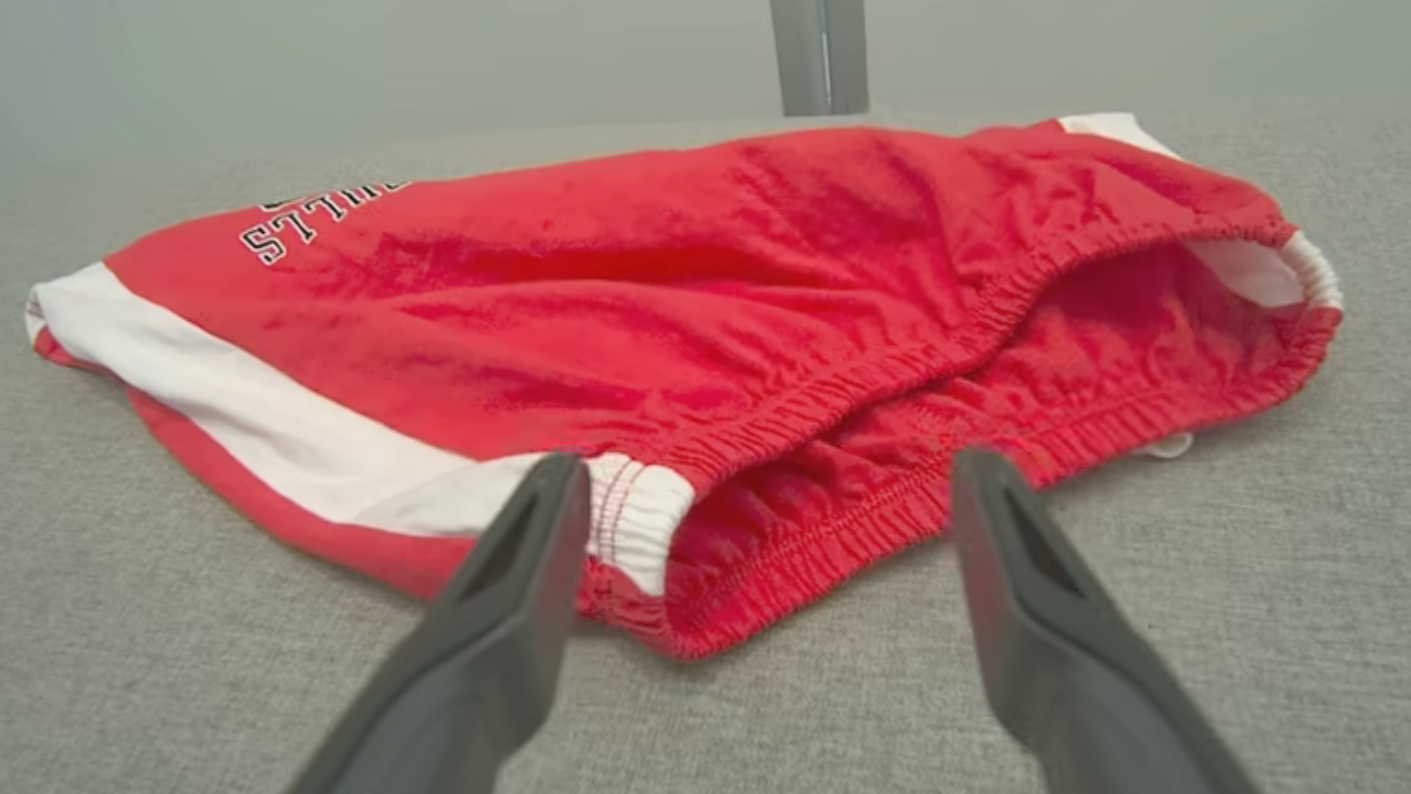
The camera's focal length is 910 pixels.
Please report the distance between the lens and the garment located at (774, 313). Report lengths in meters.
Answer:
Around 0.252m.
